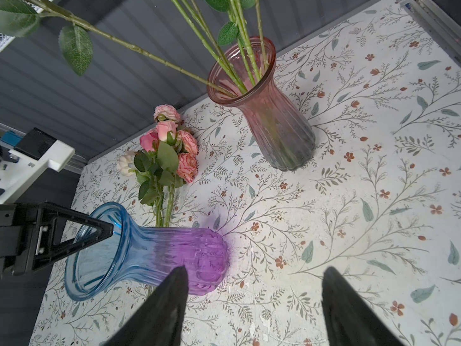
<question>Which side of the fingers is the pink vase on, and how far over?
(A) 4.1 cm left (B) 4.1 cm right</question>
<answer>(B)</answer>
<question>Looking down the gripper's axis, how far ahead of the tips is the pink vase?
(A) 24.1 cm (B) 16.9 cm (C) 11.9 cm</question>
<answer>(A)</answer>
